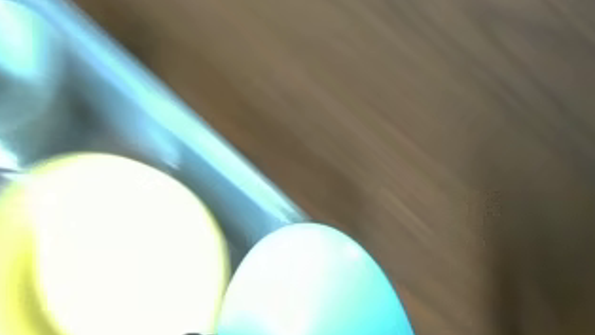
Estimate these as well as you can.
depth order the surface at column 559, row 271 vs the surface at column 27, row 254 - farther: The surface at column 559, row 271
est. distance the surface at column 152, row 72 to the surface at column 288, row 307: 0.350 meters
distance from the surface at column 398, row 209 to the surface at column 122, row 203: 0.179 meters
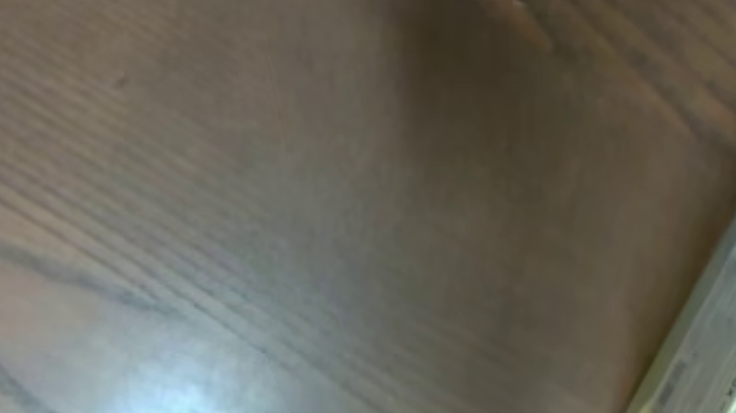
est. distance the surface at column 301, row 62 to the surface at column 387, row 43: 0.038 meters
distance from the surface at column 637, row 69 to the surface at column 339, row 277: 0.162 meters
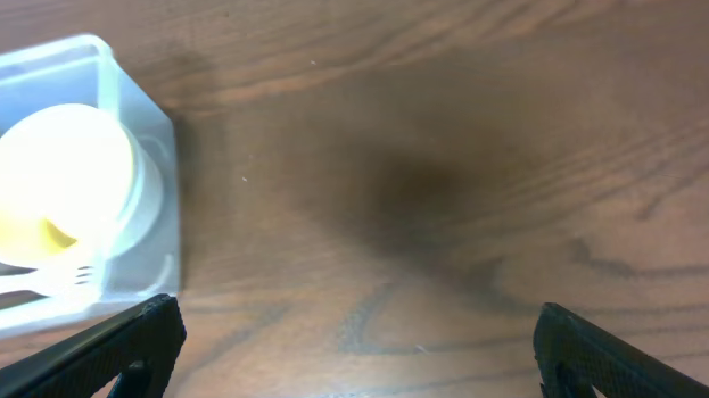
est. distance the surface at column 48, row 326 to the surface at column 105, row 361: 0.298 meters
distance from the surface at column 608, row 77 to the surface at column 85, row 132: 0.401 meters
